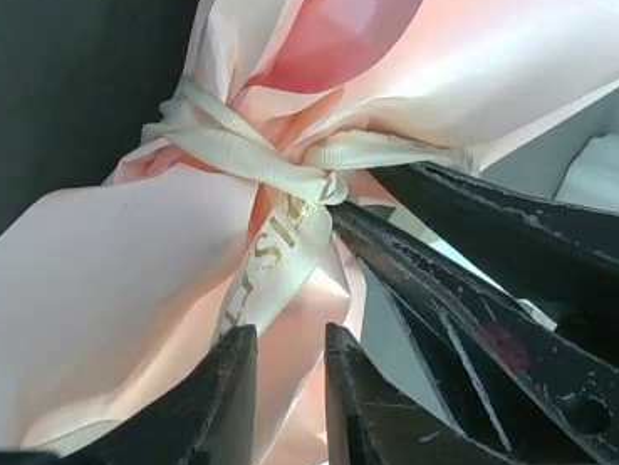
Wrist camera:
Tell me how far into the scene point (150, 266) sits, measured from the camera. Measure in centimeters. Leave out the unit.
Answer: 13
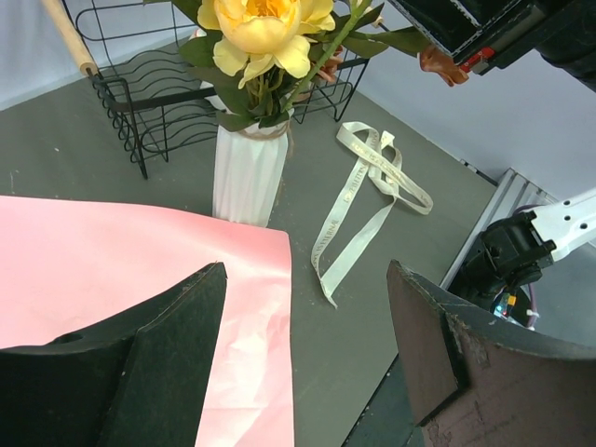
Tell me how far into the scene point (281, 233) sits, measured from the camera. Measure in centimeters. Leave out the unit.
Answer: 47
